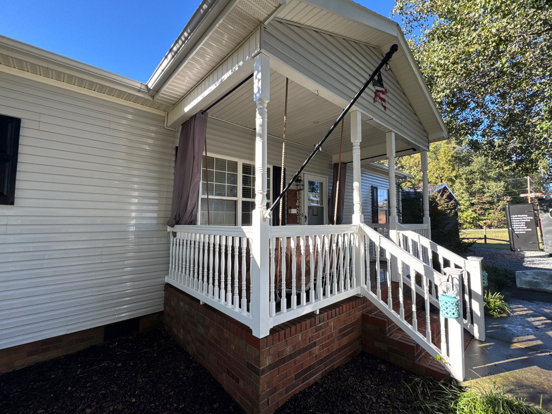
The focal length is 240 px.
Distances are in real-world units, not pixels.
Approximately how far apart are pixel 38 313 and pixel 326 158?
623 cm

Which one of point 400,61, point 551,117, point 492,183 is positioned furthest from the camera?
point 492,183

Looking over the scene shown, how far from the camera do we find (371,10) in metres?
3.20

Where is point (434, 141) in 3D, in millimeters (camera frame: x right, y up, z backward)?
(4039, 1664, -5940)

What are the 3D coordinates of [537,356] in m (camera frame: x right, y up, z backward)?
(2.89, -1.64, -2.57)

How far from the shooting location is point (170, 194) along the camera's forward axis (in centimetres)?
413

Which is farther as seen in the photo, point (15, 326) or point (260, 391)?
point (15, 326)

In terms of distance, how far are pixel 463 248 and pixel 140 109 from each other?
34.7 feet

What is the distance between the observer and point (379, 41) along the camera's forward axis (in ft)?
12.7

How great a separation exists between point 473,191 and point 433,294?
25261 mm

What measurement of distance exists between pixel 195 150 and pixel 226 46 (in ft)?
4.95

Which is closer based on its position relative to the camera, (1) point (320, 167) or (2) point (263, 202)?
(2) point (263, 202)

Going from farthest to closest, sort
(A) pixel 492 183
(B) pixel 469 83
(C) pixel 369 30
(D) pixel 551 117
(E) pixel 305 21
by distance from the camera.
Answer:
1. (A) pixel 492 183
2. (B) pixel 469 83
3. (D) pixel 551 117
4. (C) pixel 369 30
5. (E) pixel 305 21

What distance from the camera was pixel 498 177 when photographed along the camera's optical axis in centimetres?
2317

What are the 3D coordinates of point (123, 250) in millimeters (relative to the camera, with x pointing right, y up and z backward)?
(-2204, -622, -3713)

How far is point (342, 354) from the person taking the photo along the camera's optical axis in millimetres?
2897

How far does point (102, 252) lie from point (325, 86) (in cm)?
379

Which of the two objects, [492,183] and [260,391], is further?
[492,183]

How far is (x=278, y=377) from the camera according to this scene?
2.29 meters

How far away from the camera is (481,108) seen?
25.7 ft

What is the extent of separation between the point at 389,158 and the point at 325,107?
1719mm

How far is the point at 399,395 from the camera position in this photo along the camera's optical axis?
2313 millimetres

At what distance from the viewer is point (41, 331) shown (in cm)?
318
